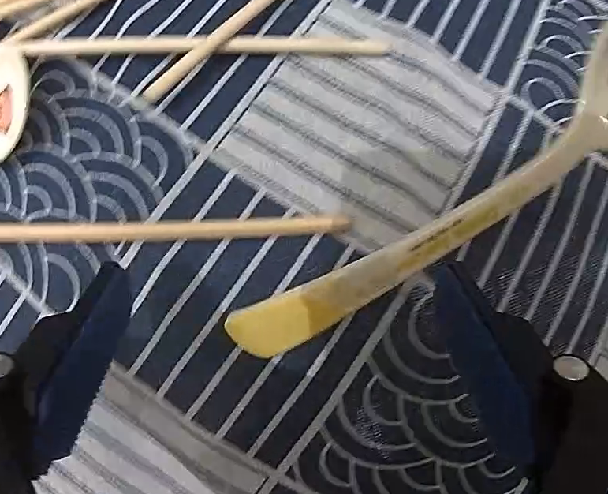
**What's the straight distance from the surface at (486,15) over to the tablecloth @ (361,459)?**
161 millimeters

**Would you say the surface at (486,15) sits under 400 millimeters away from the camera? (yes/no)**
Yes

**How much extra distance from the camera does the surface at (215,258) have compared with the surface at (451,305)?**
39 millimeters

**What is the depth value of the surface at (337,257)?**
146 millimeters

**In this picture, how far from the camera is the tablecloth @ (361,459)?**
137 millimeters

**From where this photo was taken, how far away is the surface at (607,464)?**
56 millimeters

